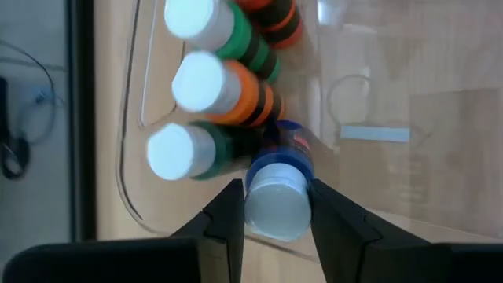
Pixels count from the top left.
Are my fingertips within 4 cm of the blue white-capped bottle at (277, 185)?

Yes.

